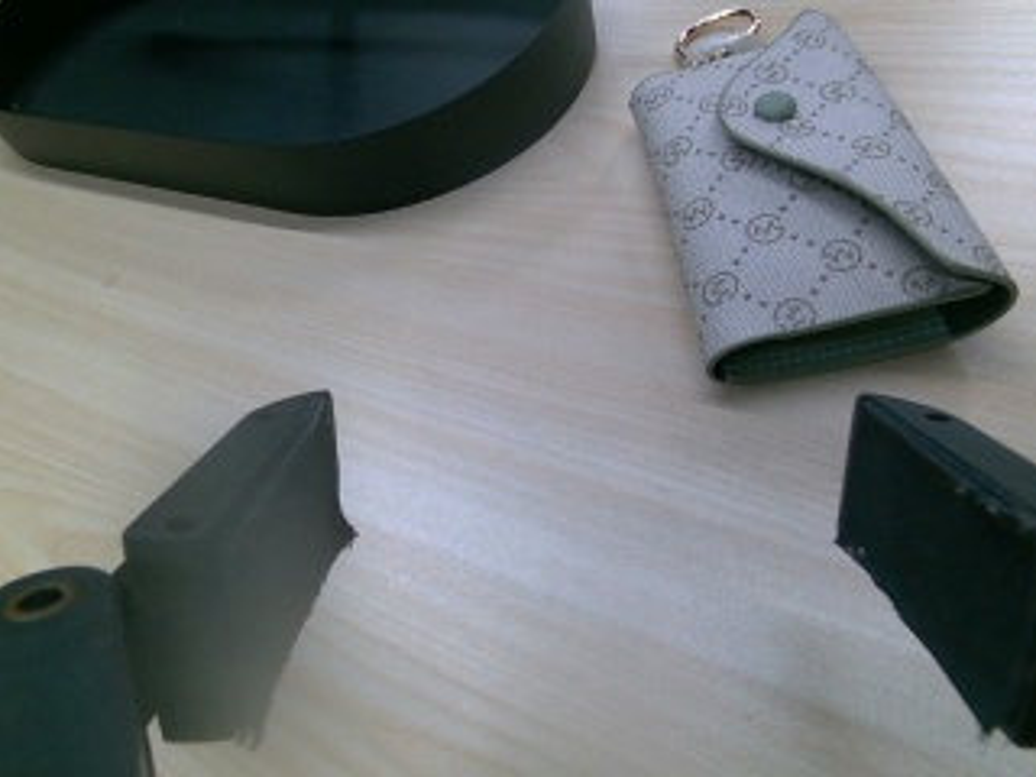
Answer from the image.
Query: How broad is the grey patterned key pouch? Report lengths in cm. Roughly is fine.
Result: around 6 centimetres
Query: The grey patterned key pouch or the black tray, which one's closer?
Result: the grey patterned key pouch
